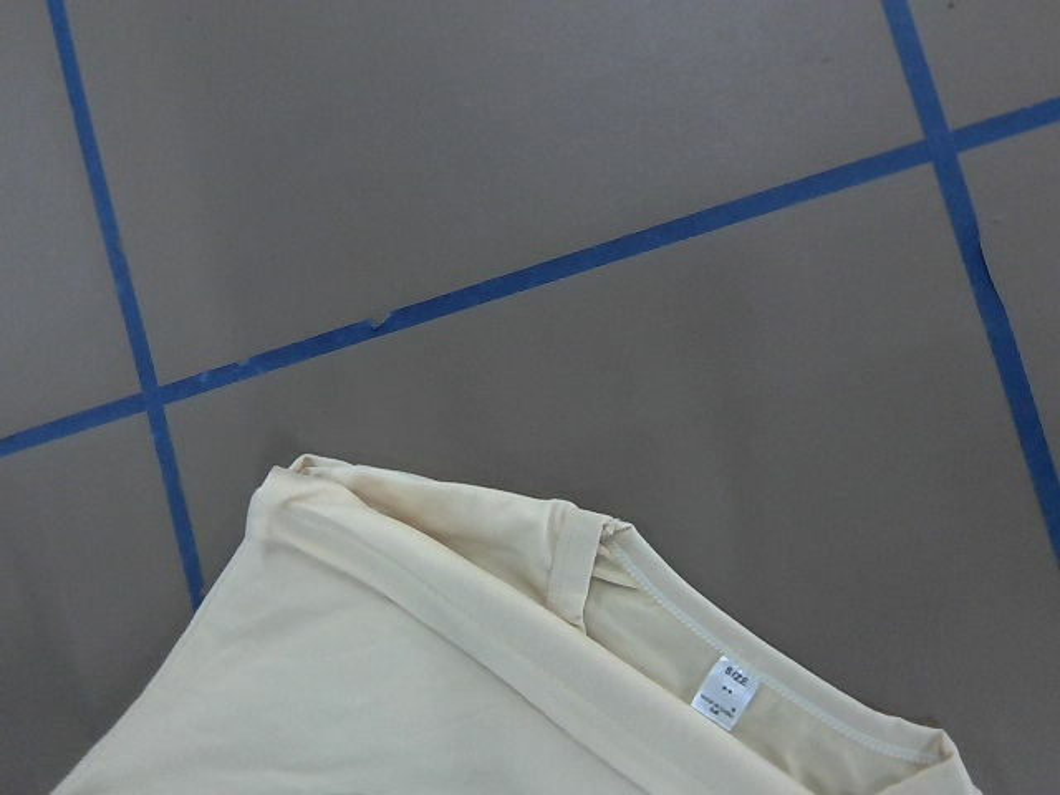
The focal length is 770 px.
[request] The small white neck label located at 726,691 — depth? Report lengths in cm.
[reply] 33.1 cm
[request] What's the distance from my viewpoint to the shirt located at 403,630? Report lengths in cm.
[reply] 35.0 cm
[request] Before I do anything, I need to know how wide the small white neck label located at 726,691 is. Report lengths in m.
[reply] 0.020 m
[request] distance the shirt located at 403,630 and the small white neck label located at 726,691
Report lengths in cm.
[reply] 14.5 cm
